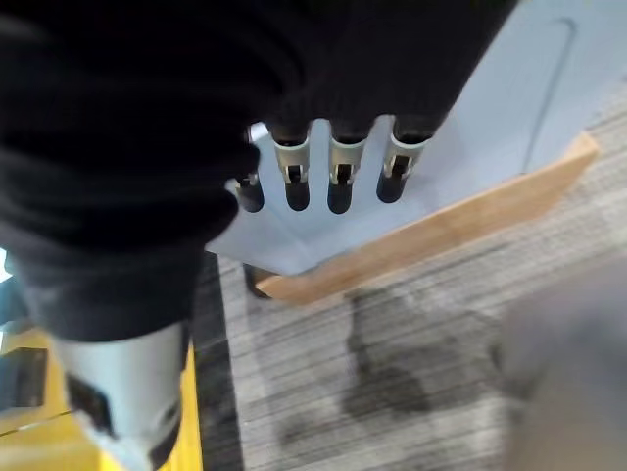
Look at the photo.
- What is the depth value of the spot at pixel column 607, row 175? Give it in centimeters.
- 50.2 cm
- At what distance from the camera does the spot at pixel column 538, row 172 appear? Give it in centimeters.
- 30.8 cm
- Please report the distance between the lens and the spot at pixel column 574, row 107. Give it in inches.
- 8.4 in
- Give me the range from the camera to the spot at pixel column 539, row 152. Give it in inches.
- 10.5 in
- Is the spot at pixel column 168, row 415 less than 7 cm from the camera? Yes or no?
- no
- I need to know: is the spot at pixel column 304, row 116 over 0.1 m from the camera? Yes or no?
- no
